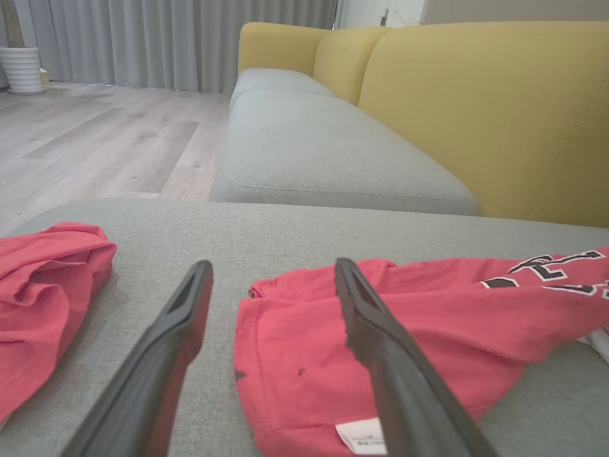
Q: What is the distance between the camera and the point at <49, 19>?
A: roughly 288 cm
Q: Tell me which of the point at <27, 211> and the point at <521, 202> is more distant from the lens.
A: the point at <27, 211>
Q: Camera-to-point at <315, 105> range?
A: roughly 118 cm
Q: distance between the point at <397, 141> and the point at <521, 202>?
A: roughly 35 cm
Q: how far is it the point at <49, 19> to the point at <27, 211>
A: roughly 327 cm
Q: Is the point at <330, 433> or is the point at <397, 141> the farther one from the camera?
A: the point at <397, 141>
